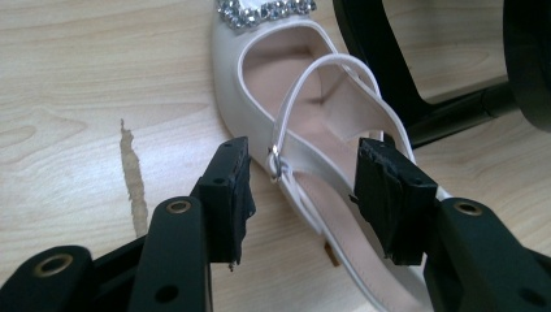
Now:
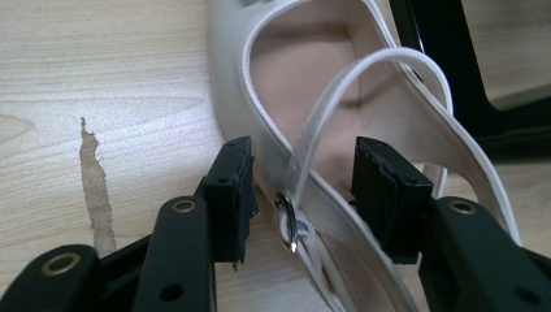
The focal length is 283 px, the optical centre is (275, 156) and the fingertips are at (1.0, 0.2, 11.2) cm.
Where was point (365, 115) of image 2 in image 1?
[327, 107]
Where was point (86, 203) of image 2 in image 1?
[125, 181]
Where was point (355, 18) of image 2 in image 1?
[313, 42]
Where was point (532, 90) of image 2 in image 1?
[456, 90]
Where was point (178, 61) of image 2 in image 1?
[189, 78]
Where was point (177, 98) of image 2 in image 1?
[189, 103]
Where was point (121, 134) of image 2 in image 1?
[149, 130]
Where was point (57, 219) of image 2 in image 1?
[104, 193]
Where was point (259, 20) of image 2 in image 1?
[246, 44]
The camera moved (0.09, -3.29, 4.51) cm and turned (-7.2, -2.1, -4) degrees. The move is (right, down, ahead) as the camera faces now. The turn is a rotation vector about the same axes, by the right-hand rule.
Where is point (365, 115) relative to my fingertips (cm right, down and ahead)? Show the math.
Same point in image 1: (327, 107)
Lens distortion: small
With the camera's turn undone = (327, 107) rotated by (7.2, 2.1, 4) degrees = (344, 73)
Parallax in y = 73 - 115 = -42 px
Pixels from centre = 73 - 156 = -83 px
Depth = (focal length * move down - pixels from centre * move ahead) / parallax = (283 * (-3.29) - (-83) * 4.51) / (-42) = (-931.07 - (-374.33)) / (-42) = -556.74 / (-42) = 13.3 cm
Right of the camera = (x - centre x) * depth / focal length = (365 - 275) * 13.3 / 283 = 4.2 cm
Down from the camera = (y - centre y) * depth / focal length = (115 - 156) * 13.3 / 283 = -1.9 cm
Offset = (right, down, depth) - fingertips = (4.2, -1.9, 13.3) - (1.0, 0.2, 11.2) = (3.2, -2.1, 2.1) cm
Is that point where the fingertips would close? no
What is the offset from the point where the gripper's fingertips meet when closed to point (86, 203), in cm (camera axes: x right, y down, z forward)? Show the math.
Same point in image 1: (125, 181)
Lens distortion: small
With the camera's turn undone = (125, 181) rotated by (7.2, 2.1, 4) degrees = (138, 135)
Parallax in y = 135 - 203 = -68 px
Pixels from centre = 135 - 156 = -21 px
Depth = (focal length * move down - pixels from centre * move ahead) / parallax = (283 * (-3.29) - (-21) * 4.51) / (-68) = (-931.07 - (-94.71)) / (-68) = -836.36 / (-68) = 12.3 cm
Right of the camera = (x - centre x) * depth / focal length = (86 - 275) * 12.3 / 283 = -8.2 cm
Down from the camera = (y - centre y) * depth / focal length = (203 - 156) * 12.3 / 283 = 2.0 cm
Offset = (right, down, depth) - fingertips = (-8.2, 2.0, 12.3) - (1.0, 0.2, 11.2) = (-9.2, 1.8, 1.1) cm
Is that point where the fingertips would close? no
